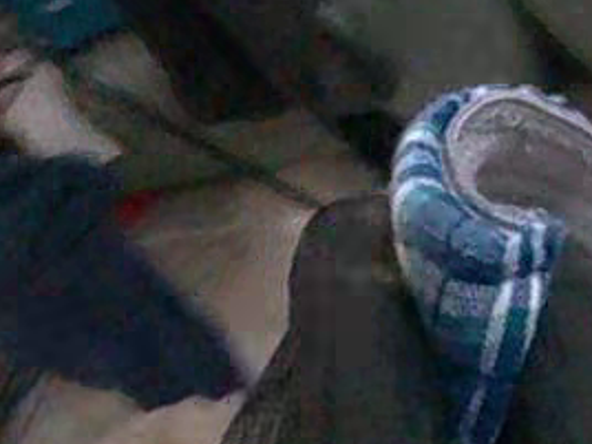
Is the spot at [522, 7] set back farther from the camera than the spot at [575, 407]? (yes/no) yes
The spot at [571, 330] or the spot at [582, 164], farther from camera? the spot at [582, 164]
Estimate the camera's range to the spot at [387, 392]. 62 mm
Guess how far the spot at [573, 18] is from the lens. 1019 mm
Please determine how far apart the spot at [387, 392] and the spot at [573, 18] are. 1039 mm
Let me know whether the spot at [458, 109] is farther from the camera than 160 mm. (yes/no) no
